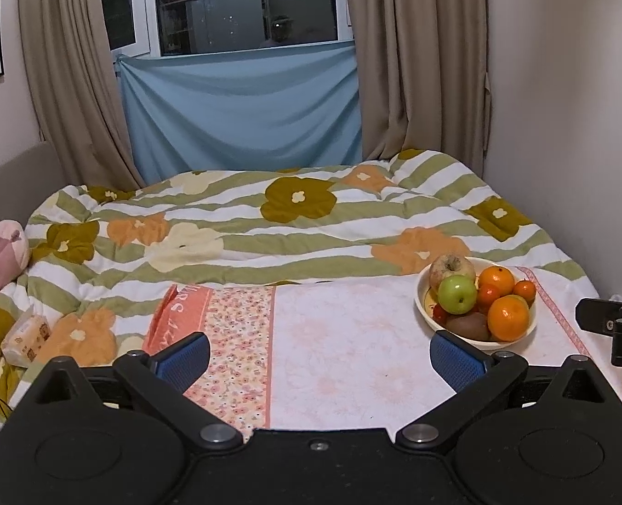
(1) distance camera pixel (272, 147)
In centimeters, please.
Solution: About 162.6 centimeters.
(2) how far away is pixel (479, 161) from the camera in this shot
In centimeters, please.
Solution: Around 151.9 centimeters.
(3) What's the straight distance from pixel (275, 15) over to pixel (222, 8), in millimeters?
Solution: Looks like 259 millimeters.
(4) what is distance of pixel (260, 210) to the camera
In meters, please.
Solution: Maybe 1.152 meters.
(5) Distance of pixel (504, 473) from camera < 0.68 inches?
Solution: no
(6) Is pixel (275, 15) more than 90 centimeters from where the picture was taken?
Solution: yes
